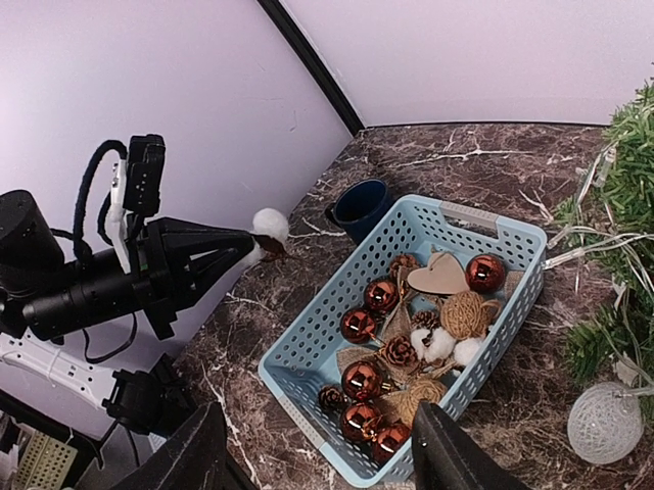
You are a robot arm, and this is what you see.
Someone wants to drag the cotton boll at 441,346 to the blue basket at 298,364. Do they drag it right or left in the picture?
left

Comparing the gripper with the bigger pinecone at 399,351, is the gripper the one farther to the right?
no

Regarding the picture, is the bigger pinecone down or up from the wooden heart?
down

Is the wooden heart right or left of the gripper's fingertips from this viewpoint?
right

To get to the wooden heart, does the blue basket at 298,364 need to travel up or down in the frame?
up

